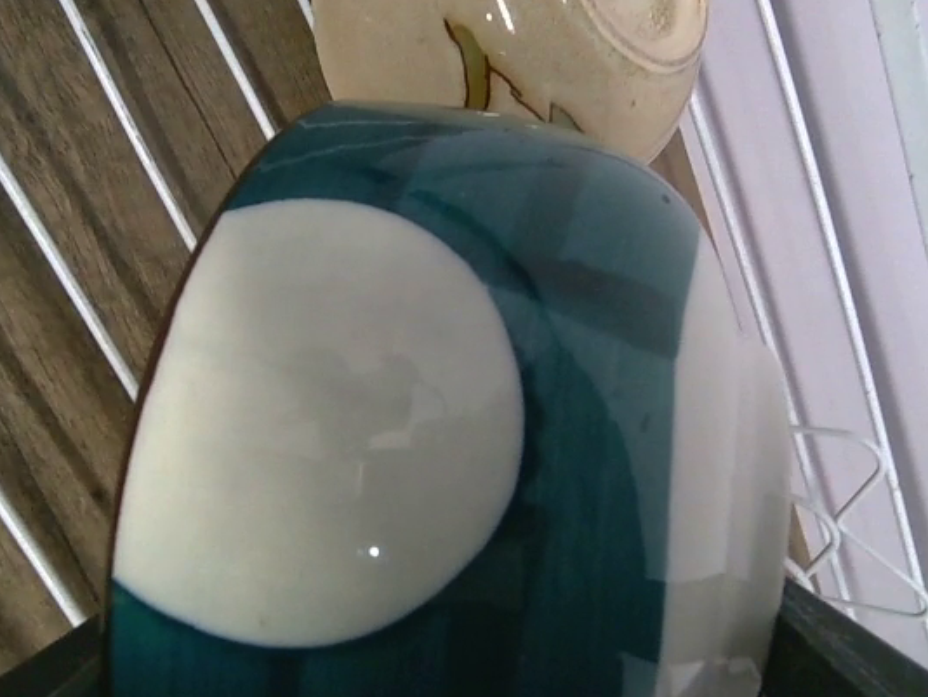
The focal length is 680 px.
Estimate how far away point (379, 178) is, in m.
0.067
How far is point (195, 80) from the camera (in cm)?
17.4
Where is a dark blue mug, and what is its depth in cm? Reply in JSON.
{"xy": [452, 508], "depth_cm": 5.7}
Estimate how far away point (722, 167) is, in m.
0.317
